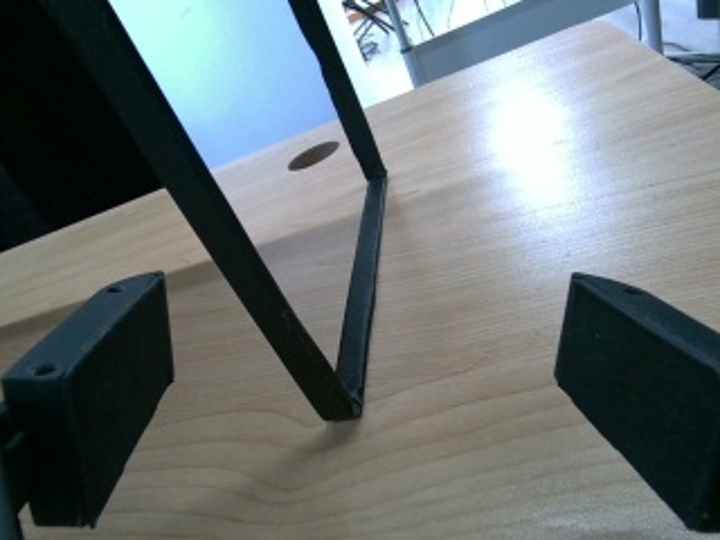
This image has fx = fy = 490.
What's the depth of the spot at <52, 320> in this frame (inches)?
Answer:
Maybe 14.3 inches.
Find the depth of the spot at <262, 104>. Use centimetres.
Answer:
It's 175.9 centimetres away.
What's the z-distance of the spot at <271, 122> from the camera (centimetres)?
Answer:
I'd say 179.7 centimetres.
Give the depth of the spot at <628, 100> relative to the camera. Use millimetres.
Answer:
Estimated at 286 millimetres.
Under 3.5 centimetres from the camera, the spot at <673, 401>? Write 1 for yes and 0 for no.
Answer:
0
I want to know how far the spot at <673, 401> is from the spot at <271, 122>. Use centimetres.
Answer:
Around 185.3 centimetres.
